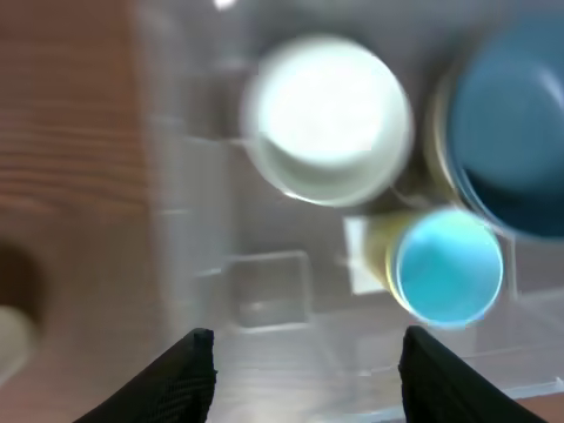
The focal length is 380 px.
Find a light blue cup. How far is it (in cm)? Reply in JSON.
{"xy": [449, 256], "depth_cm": 29.5}
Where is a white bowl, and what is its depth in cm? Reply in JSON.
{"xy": [326, 107], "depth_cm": 32.2}
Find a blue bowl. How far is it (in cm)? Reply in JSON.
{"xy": [556, 112], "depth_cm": 33.6}
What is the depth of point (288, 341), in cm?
35.8
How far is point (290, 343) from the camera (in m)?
0.36
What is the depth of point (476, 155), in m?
0.34
